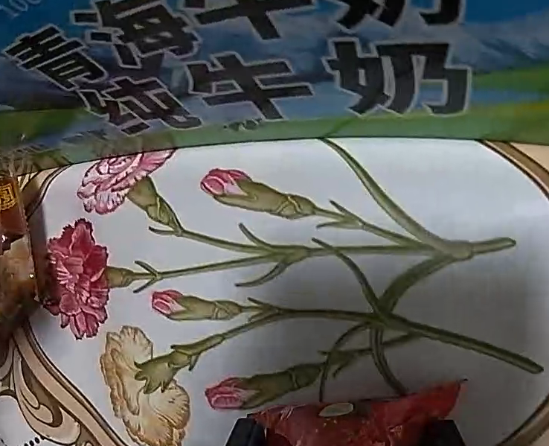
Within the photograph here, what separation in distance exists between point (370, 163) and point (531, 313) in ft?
0.232

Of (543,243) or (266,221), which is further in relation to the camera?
(266,221)

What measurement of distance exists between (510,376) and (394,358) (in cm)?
3.6

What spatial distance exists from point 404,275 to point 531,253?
0.132ft

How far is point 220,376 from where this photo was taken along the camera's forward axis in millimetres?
153

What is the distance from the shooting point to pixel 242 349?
15.2cm

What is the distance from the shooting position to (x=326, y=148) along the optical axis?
15.8 centimetres

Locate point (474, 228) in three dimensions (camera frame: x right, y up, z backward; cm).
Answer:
(6.1, 0.0, -13.1)

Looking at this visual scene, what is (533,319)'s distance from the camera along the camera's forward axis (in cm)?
11.8

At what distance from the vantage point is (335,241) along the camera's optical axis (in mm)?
148

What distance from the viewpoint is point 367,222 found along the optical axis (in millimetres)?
145

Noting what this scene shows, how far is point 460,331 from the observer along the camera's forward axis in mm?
125

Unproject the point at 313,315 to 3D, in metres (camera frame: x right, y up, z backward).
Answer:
(0.012, -0.030, -0.145)

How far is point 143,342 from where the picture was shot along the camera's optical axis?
0.557ft

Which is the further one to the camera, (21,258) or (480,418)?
(21,258)

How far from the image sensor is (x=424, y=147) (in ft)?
0.473

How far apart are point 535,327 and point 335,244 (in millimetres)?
68

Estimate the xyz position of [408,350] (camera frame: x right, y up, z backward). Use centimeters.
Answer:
(4.0, -3.8, -13.0)

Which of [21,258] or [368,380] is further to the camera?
[21,258]

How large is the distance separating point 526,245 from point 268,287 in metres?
0.084

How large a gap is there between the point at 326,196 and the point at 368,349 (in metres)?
0.052
